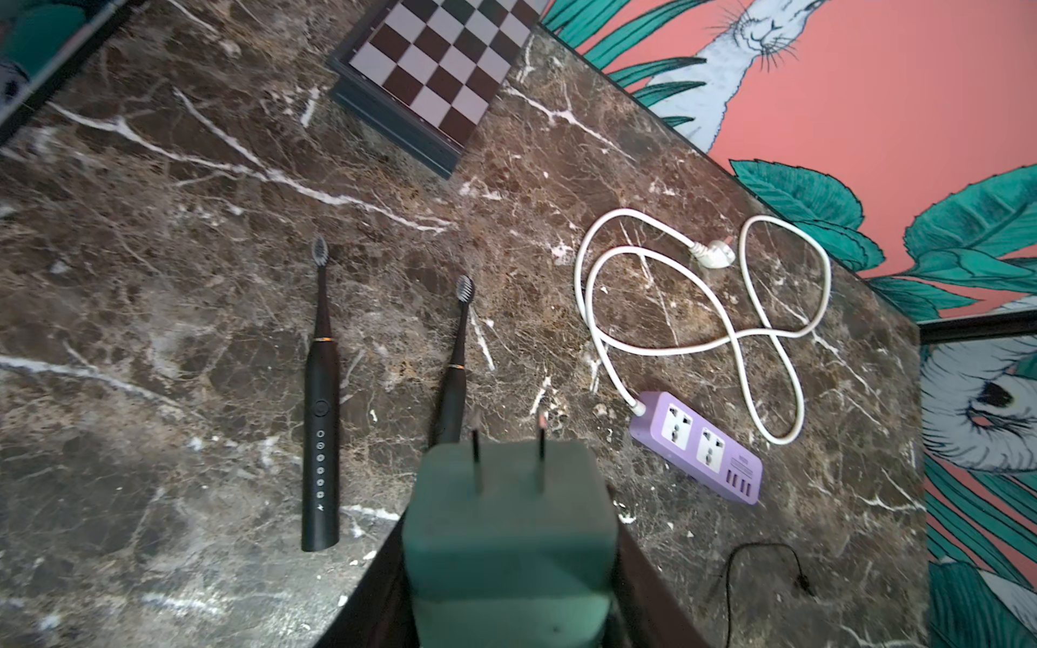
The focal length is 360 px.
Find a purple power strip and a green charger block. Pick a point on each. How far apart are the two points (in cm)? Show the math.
Purple power strip: at (671, 428), depth ≈ 36.8 cm
Green charger block: at (509, 549), depth ≈ 6.5 cm
Gap across the image ≈ 17.8 cm
Depth gap = 36.8 - 6.5 = 30.3 cm
Straight-line distance = sqrt(gap across the image^2 + depth gap^2) = sqrt(17.8^2 + 30.3^2) = 35.1 cm
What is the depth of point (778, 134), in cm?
49.7
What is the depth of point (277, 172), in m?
0.301
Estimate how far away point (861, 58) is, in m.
0.399
